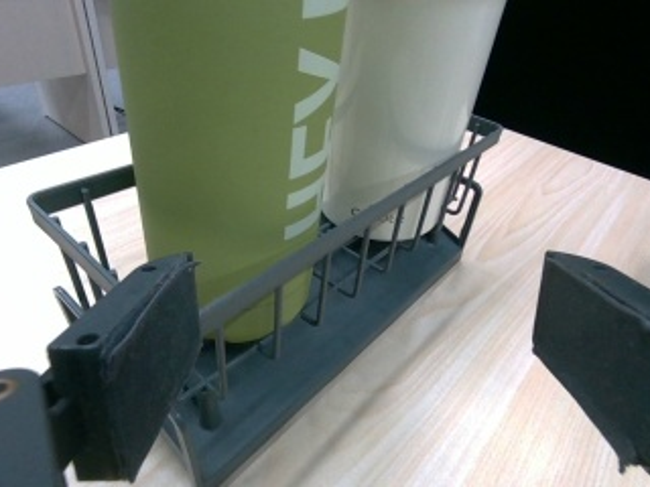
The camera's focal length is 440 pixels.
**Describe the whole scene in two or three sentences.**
A dark metal rack holds a green container with pale lettering and a whitish container beside it. The rack stands on a light wood-grain surface, and two dark gripper fingers reach in from the left and right edges.

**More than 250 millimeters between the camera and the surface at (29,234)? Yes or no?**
yes

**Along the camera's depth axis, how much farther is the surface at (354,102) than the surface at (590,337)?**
129 millimeters

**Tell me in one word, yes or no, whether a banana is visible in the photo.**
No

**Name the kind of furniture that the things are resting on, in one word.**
Table

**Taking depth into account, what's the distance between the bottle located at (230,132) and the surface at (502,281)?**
249 millimeters

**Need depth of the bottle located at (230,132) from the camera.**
125 millimeters

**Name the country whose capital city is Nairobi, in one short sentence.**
Nairobi is the capital of Kenya.

